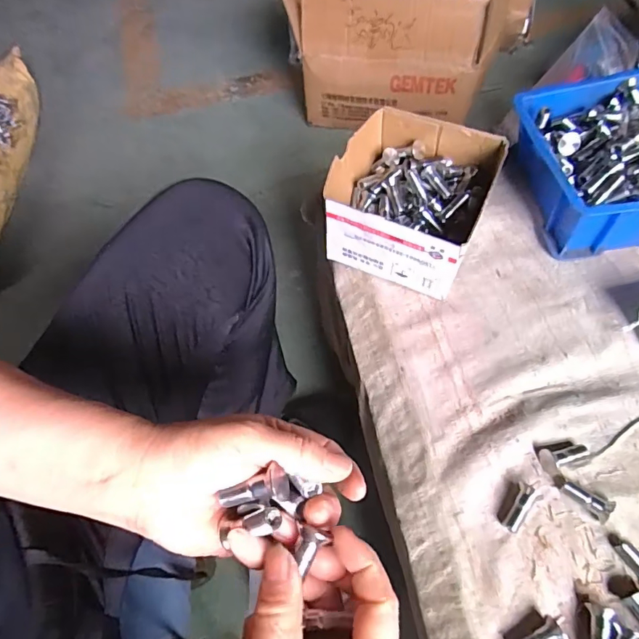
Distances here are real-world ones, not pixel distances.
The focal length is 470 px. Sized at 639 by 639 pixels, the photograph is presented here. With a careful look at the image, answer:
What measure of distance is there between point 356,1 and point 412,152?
554 mm

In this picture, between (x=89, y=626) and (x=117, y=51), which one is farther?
(x=117, y=51)

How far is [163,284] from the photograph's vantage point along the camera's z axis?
1.311 feet

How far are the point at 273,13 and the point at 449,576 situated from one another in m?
1.35

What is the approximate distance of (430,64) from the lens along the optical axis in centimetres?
92.7

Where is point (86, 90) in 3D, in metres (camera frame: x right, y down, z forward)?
(-0.595, -0.585, 1.210)

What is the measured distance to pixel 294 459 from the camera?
237 millimetres

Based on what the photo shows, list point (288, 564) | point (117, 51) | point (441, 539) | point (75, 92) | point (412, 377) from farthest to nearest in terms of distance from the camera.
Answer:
point (117, 51) → point (75, 92) → point (412, 377) → point (441, 539) → point (288, 564)

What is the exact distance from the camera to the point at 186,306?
396 millimetres

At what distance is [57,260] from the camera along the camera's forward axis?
0.92m

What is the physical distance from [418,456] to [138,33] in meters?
1.49

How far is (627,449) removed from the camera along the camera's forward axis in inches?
14.89

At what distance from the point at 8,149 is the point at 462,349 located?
119.5 cm

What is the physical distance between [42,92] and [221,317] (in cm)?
114.0

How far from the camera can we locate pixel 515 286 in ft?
1.51

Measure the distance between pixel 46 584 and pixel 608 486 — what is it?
1.329 ft

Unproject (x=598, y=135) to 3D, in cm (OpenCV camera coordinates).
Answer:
(27.4, -18.0, 46.4)

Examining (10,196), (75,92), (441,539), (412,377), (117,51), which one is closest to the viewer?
(441,539)

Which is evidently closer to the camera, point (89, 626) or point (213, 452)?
point (213, 452)

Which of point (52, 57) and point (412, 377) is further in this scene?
point (52, 57)

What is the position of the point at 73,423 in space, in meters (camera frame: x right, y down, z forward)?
(-0.128, 0.055, 0.246)

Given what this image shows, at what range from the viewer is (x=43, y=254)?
0.93 m

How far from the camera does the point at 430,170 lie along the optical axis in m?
0.47
